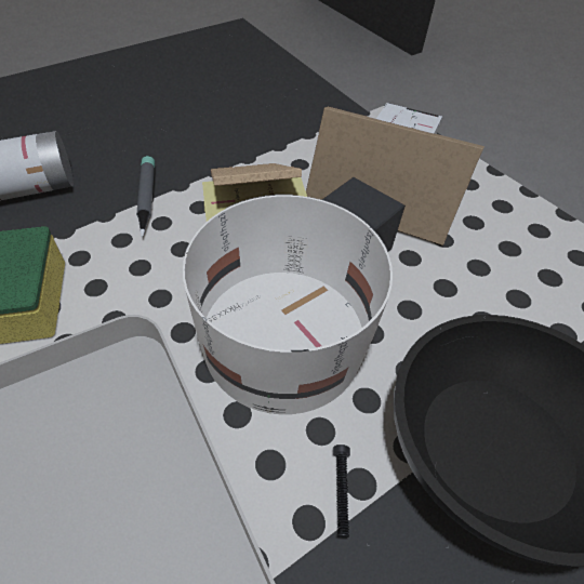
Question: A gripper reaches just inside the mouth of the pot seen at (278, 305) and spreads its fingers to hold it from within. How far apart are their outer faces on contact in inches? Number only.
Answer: 4.1

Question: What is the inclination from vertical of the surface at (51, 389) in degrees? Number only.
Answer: 90

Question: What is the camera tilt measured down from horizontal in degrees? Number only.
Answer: 51

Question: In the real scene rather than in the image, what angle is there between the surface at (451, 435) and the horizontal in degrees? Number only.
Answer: 0

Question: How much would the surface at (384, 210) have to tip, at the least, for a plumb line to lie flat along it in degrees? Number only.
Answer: 90

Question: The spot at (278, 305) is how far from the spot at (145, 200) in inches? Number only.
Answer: 5.7

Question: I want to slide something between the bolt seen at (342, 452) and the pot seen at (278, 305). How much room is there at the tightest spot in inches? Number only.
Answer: 0.9

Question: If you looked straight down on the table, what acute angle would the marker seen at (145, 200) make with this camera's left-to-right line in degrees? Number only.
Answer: 82

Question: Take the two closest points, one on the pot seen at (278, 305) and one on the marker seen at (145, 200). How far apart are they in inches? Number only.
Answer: 3.3

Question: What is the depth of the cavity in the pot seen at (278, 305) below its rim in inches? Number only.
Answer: 2.5

